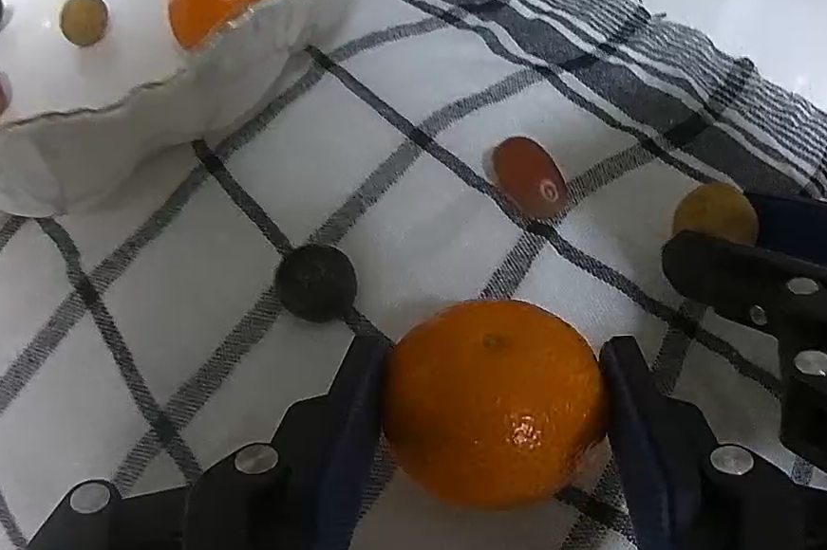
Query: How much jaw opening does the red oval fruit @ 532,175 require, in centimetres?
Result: about 2.0 centimetres
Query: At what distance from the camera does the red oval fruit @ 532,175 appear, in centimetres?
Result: about 17.9 centimetres
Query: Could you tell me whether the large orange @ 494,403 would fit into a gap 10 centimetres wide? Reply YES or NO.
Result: YES
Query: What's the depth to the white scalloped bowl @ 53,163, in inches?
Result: about 4.3 inches
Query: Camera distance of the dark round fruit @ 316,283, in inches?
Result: about 5.8 inches
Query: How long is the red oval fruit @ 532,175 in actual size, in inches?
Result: about 1.2 inches
